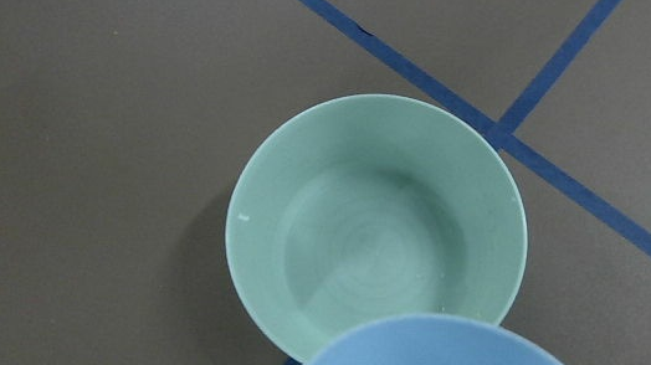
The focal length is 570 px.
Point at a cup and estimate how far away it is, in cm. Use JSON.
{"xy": [374, 209], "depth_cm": 28.1}
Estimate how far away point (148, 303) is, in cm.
26.6
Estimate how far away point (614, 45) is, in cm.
32.5
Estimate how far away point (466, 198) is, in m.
0.264
